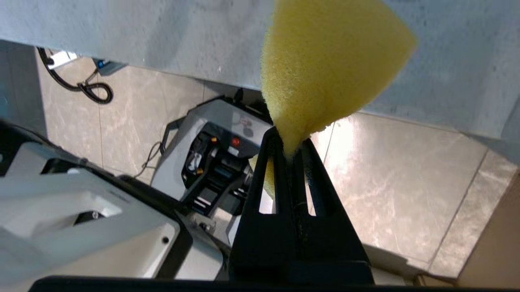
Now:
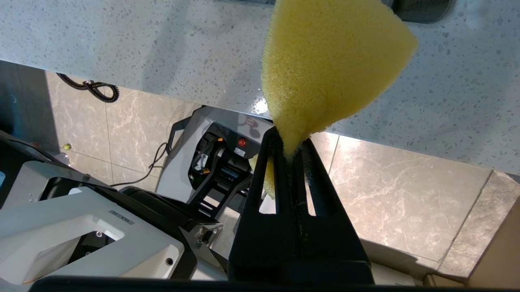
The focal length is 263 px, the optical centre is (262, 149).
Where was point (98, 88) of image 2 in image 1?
[92, 90]
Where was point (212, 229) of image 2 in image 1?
[206, 224]
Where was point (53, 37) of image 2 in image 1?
[59, 16]
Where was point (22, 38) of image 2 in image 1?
[29, 17]
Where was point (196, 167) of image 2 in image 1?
[189, 167]
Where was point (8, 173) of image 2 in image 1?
[5, 154]
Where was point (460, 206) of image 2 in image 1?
[447, 206]
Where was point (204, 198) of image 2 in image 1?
[198, 197]
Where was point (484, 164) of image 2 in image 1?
[462, 126]
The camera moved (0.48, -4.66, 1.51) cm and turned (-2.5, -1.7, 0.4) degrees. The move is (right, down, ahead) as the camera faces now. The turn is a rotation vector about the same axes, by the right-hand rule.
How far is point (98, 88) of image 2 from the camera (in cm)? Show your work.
In image 1: (92, 90)
Lens distortion: small
Without the rotation = (92, 90) rotated by (2.5, 1.7, -0.4) degrees = (101, 80)
Parallax in y = 80 - 88 = -8 px, too small to triangulate
Depth ≈ 144.7 cm
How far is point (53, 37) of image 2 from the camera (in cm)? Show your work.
In image 1: (59, 16)
Lens distortion: small
Without the rotation = (59, 16) rotated by (2.5, 1.7, -0.4) degrees = (66, 6)
Parallax in y = 6 - 37 = -31 px
Pixels from centre = 6 - 149 = -143 px
Depth = (focal length × move down - pixels from centre × move ahead) / parallax = (263 × (-4.66) - (-143) × 1.51) / (-31) = (-1225.58 - (-215.93)) / (-31) = -1009.65 / (-31) = 32.6 cm
